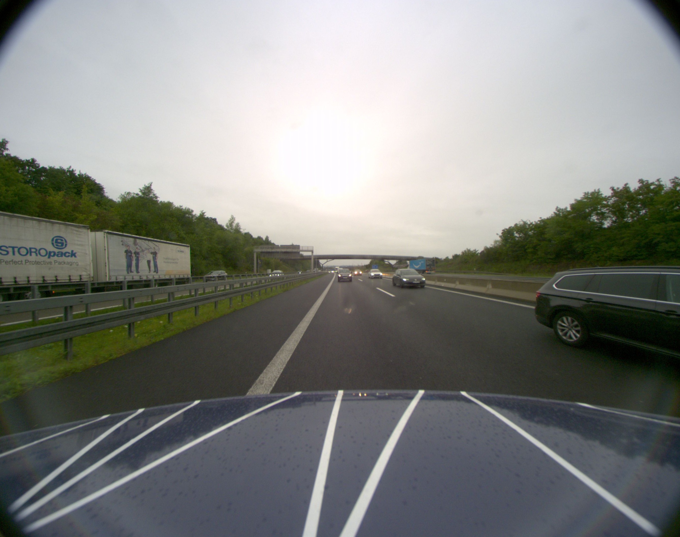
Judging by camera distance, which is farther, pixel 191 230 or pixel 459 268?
pixel 459 268

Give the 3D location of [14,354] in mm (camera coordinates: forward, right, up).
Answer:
(3517, -4818, -1226)

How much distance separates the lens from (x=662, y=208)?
24467 millimetres

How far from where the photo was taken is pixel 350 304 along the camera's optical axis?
37.0 feet

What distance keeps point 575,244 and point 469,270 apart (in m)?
19.1

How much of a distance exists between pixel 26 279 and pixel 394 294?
58.6 ft

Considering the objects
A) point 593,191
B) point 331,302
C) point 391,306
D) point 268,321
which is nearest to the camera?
point 268,321

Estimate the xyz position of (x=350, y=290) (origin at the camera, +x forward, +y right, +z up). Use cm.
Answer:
(1801, 69, -147)

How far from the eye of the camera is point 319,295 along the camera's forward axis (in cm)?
1527

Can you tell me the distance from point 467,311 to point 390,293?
23.4ft

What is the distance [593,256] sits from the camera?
1199 inches

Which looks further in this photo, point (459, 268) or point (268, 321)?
point (459, 268)

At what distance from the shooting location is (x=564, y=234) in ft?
105

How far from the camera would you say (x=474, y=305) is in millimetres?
9784

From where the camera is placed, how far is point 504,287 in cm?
1150

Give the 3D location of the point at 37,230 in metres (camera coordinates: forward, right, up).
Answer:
(11.05, -14.07, 1.90)

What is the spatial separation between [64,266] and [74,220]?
25.8m

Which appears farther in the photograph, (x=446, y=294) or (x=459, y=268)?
(x=459, y=268)

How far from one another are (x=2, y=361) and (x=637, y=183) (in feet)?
156

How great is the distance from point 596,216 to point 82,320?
49.7 meters

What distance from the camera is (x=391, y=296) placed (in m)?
13.7

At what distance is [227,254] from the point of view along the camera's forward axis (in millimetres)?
57097

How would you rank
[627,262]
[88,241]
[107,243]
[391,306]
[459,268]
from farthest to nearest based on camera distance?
[459,268] → [627,262] → [107,243] → [88,241] → [391,306]
